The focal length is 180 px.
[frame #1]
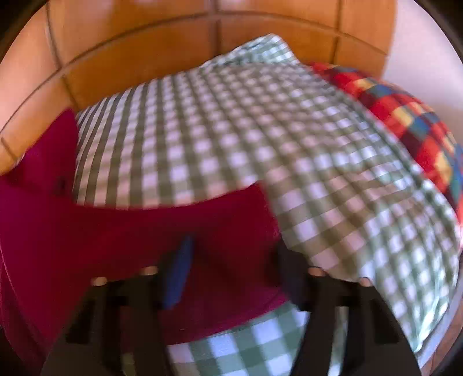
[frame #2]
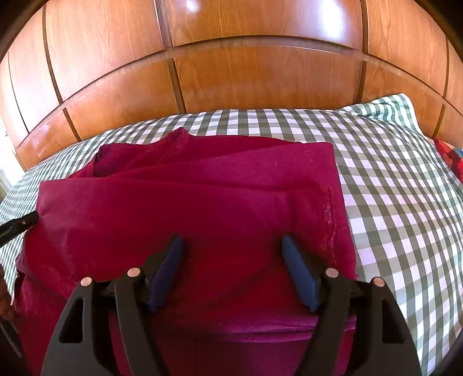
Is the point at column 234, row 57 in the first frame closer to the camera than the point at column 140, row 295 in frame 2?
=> No
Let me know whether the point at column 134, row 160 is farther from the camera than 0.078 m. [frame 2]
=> Yes
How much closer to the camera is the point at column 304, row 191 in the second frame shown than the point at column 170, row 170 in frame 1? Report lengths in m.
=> 0.06 m
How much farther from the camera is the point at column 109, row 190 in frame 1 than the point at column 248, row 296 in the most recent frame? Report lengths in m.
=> 0.09 m
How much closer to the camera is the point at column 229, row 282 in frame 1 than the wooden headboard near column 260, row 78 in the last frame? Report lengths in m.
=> 0.19 m
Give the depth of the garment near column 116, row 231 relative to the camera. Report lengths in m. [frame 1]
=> 0.14 m
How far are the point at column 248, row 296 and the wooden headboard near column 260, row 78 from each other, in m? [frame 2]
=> 0.37 m
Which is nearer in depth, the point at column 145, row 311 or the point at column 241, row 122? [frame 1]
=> The point at column 145, row 311
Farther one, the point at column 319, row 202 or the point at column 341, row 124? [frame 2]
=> The point at column 341, row 124
